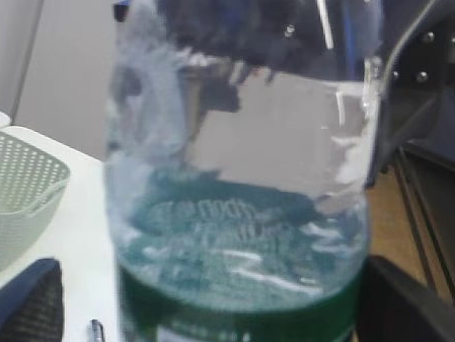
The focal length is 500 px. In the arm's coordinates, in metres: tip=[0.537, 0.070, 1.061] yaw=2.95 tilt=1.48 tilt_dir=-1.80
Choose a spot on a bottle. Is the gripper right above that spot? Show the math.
Bottle: pixel (245, 98)
Going straight down, the gripper lands at: (210, 292)
Gap right in the picture ~ -0.013 m, ignoring height (the point only appears right of the landing spot because of the viewpoint)
Gap up in the picture ~ -0.008 m, ignoring height (the point only appears above the landing spot because of the viewpoint)
Picture right, in the arm's axes = (cos(yaw), sin(yaw)) = (cos(2.95), sin(2.95)) = (-0.982, 0.190)
Picture up, in the arm's axes = (-sin(yaw), cos(yaw)) = (-0.190, -0.982)
Move = gap right * picture right + gap up * picture up = -0.013 * (-0.982, 0.190) + (-0.008) * (-0.190, -0.982) = (0.014, 0.005) m
New position = tip + move = (0.537, 0.070) + (0.014, 0.005) = (0.551, 0.075) m
Length of the move = sqrt(0.014**2 + 0.005**2) = 0.015 m
Lined up (within 0.02 m)? 0.015 < 0.02, so yes
